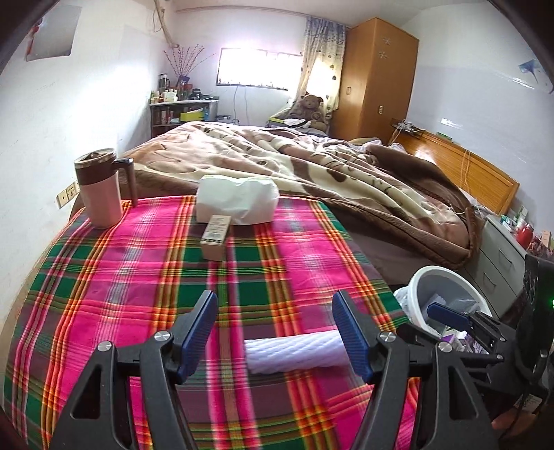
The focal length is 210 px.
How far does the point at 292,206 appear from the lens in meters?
0.445

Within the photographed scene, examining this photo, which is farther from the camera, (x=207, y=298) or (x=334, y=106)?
(x=334, y=106)

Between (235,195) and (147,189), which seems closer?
(235,195)

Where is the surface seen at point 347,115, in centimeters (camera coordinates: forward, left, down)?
(195.0, -80.5, -135.6)

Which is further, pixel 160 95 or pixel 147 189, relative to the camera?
pixel 160 95

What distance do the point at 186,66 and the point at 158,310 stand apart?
109.99 inches

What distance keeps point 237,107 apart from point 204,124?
3.660 ft

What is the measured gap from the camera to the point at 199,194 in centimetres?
33.0

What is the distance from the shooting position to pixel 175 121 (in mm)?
1888

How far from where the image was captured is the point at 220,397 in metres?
0.152

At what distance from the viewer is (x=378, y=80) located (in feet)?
4.749

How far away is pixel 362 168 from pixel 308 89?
73.66 inches

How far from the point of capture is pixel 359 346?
7.6cm

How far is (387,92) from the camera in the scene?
1.516 m

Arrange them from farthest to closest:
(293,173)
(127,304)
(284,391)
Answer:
(293,173) > (127,304) > (284,391)

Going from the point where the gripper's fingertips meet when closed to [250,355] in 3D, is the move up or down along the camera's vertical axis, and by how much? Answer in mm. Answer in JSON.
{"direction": "down", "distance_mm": 68}

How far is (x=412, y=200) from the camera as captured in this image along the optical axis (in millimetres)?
704

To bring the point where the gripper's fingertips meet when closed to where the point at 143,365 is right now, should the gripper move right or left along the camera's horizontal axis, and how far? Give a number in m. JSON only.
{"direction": "left", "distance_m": 0.046}

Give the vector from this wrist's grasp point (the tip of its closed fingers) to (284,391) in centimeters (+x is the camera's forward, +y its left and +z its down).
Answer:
(3.5, -1.1, 11.0)

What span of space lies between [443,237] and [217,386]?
0.892m

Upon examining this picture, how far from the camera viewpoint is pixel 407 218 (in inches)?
25.23

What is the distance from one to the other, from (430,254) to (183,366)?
775mm

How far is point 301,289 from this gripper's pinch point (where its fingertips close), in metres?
0.150

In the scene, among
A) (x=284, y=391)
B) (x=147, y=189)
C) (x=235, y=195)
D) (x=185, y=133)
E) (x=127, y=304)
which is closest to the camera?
(x=284, y=391)

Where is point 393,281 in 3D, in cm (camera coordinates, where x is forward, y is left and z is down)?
(64.3, -41.2, 14.7)

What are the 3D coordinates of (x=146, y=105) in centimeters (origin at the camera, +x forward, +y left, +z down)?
(161.5, 133.3, -140.8)

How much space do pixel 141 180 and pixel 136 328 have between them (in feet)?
1.582
